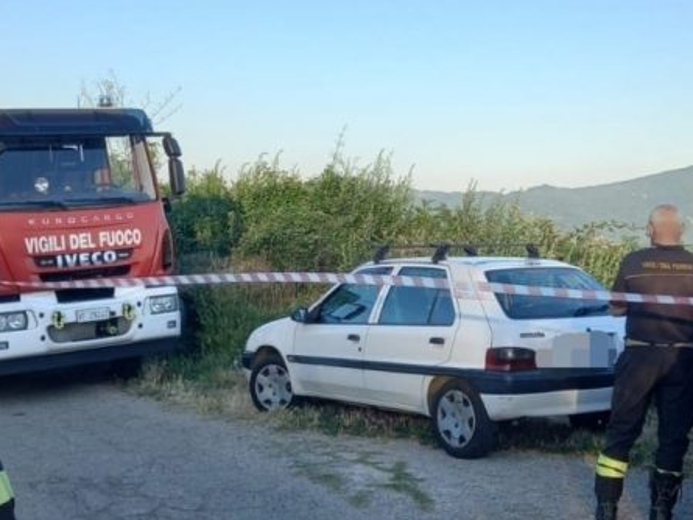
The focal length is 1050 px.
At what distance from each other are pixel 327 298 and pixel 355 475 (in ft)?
7.80

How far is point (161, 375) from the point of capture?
39.6 feet

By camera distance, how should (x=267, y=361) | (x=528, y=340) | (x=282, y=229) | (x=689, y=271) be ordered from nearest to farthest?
(x=689, y=271) < (x=528, y=340) < (x=267, y=361) < (x=282, y=229)

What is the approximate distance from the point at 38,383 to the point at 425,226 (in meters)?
6.36

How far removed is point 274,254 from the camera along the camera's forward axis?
15274 mm

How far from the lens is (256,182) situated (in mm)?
17673

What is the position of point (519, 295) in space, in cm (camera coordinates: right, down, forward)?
(134, 27, 818)

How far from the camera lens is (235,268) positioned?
1516cm

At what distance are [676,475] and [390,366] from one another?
9.39 feet

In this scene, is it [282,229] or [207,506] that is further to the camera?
[282,229]

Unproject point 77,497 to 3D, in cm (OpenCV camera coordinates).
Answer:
(-181, 159, 699)

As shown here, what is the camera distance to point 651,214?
6435mm

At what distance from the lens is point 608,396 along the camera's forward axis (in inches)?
314

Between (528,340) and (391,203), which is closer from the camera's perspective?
(528,340)

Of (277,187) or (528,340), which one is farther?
(277,187)

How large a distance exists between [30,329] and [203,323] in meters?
3.12

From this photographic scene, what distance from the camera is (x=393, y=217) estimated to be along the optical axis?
16.4 m

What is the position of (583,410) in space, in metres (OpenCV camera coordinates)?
(1.76, 1.12, 7.85)

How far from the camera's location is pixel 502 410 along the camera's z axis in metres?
7.69

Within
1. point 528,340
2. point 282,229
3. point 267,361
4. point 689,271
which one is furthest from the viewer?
point 282,229

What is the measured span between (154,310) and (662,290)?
6537mm

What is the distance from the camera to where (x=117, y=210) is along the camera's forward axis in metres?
11.2

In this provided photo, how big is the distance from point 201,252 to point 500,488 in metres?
9.62
